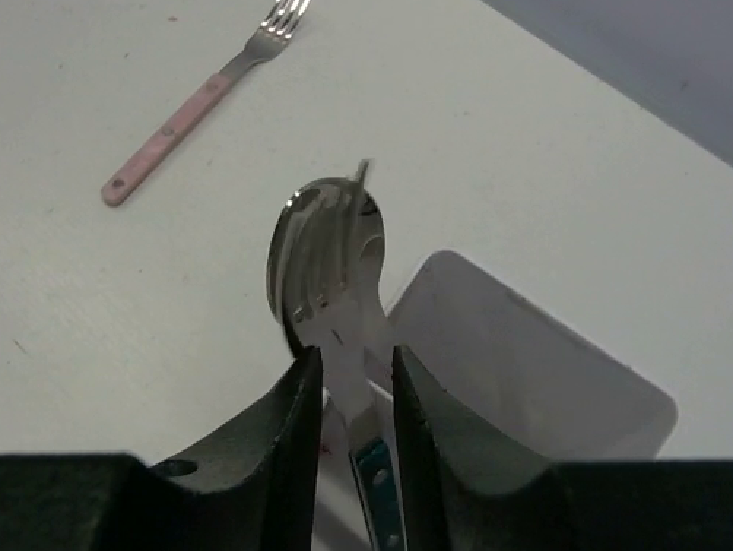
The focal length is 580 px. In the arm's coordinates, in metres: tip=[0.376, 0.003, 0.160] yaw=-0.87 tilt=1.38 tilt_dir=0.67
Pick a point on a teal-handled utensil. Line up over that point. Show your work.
Teal-handled utensil: pixel (324, 265)
Spot straight below the gripper: (353, 361)
Gap right in the image: about -0.011 m
Gap up in the image: about 0.015 m
Image right, in the arm's axes = (cos(yaw), sin(yaw)) = (cos(-0.87), sin(-0.87)) = (0.645, -0.764)
Image up, in the arm's axes = (-sin(yaw), cos(yaw)) = (0.764, 0.645)
Move = gap right * image right + gap up * image up = -0.011 * (0.645, -0.764) + 0.015 * (0.764, 0.645) = (0.004, 0.018) m
New position = tip + move = (0.376, 0.003) + (0.004, 0.018) = (0.380, 0.021) m
Distance to move = sqrt(0.004^2 + 0.018^2) = 0.018 m
Lined up before the move (within 0.02 m)? 0.018 < 0.02, so yes
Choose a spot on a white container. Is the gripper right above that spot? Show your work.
White container: pixel (529, 374)
Spot straight below the gripper: (353, 361)
Gap right in the image: about 0.067 m
Gap up in the image: about 0.011 m (measured in the arm's xy plane; from this camera angle, the point appears below the landing spot)
Image right, in the arm's axes = (cos(yaw), sin(yaw)) = (cos(-0.87), sin(-0.87)) = (0.645, -0.764)
Image up, in the arm's axes = (-sin(yaw), cos(yaw)) = (0.764, 0.645)
Move = gap right * image right + gap up * image up = 0.067 * (0.645, -0.764) + 0.011 * (0.764, 0.645) = (0.052, -0.044) m
New position = tip + move = (0.376, 0.003) + (0.052, -0.044) = (0.428, -0.041) m
Distance to move = sqrt(0.052^2 + (-0.044)^2) = 0.068 m
Lined up (within 0.02 m)? 0.068 >= 0.02, so no
